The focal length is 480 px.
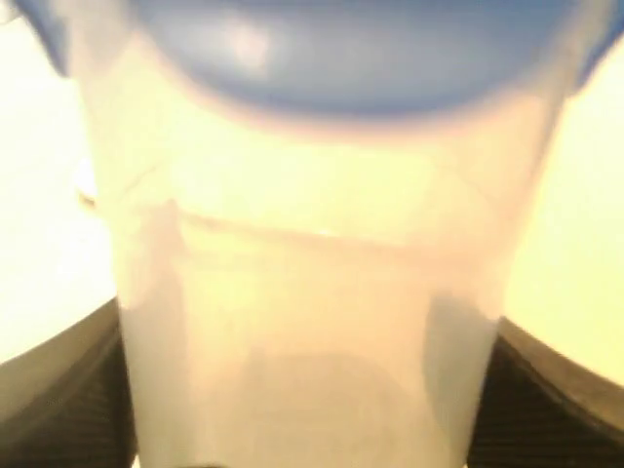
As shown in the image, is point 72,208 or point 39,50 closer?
point 72,208

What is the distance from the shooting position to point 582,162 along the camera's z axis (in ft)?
1.146

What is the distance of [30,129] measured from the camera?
1.214 feet

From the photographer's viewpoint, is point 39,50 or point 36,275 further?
point 39,50

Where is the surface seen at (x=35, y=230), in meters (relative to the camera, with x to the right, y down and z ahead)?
(-0.161, 0.011, 0.285)

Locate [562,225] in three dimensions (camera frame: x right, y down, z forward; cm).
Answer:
(15.4, 0.8, 29.6)

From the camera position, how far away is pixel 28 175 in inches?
12.81

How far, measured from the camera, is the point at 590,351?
0.227m

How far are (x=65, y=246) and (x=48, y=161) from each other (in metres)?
0.094

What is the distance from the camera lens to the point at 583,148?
36.3 cm

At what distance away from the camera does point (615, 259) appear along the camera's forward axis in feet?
0.893

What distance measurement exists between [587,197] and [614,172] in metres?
0.044

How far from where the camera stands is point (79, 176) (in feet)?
1.056

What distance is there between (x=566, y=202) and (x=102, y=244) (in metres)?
0.289

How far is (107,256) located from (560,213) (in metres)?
0.274

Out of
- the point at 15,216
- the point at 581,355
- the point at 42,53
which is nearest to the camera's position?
the point at 581,355

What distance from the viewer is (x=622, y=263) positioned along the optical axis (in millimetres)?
270

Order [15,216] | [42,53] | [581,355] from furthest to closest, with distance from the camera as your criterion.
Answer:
[42,53] → [15,216] → [581,355]

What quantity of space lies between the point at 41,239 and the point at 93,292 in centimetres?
5.7

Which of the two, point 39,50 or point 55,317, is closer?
point 55,317

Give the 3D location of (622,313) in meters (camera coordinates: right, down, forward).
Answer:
(0.157, 0.051, 0.244)

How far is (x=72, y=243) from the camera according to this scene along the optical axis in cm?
27.7
